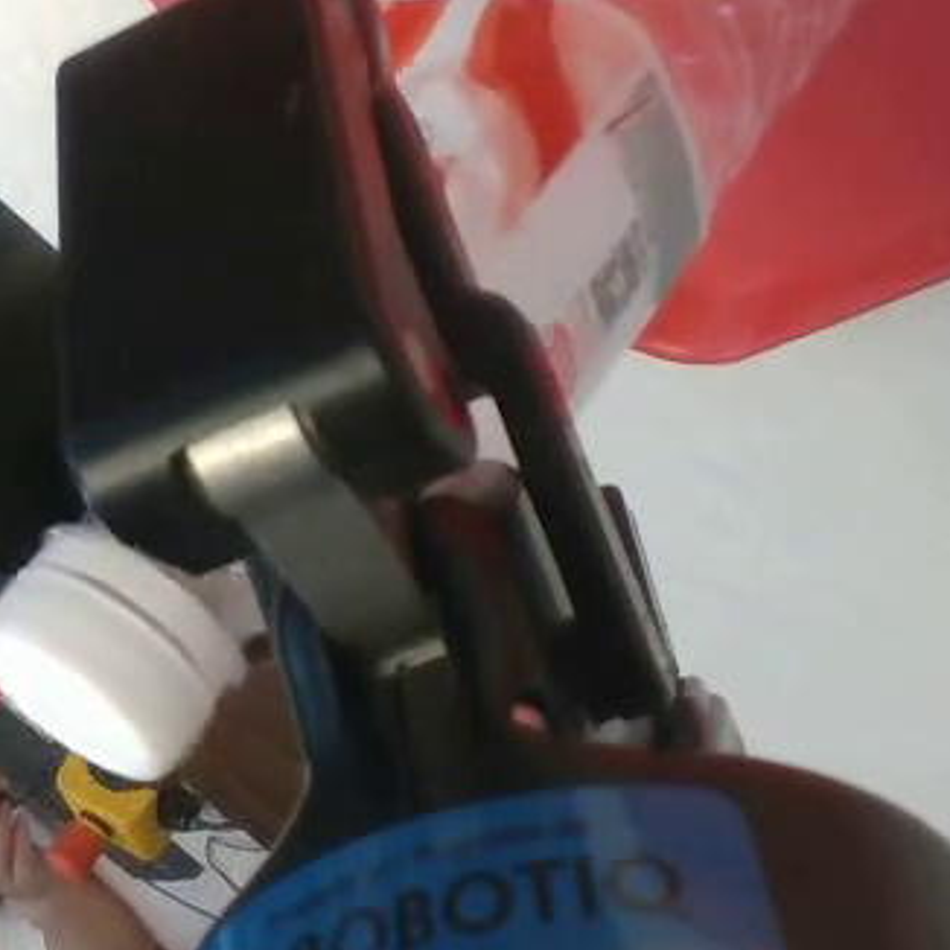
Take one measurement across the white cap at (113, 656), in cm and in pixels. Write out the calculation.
True size ≈ 3.2 cm
Edge pixels: (11, 584), (206, 723)
Apparent size = √((206 - 11)² + (723 - 584)²) = 239 px
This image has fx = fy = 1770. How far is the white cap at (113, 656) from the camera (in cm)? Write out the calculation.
Depth = focal length × true size / apparent size = 1770 × 3.2 / 239 = 23.7 cm
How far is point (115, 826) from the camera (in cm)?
130.8
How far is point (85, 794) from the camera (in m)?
1.32
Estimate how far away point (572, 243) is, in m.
0.24
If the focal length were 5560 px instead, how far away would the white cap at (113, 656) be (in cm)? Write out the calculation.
Depth = focal length × true size / apparent size = 5560 × 3.2 / 239 = 74.4 cm
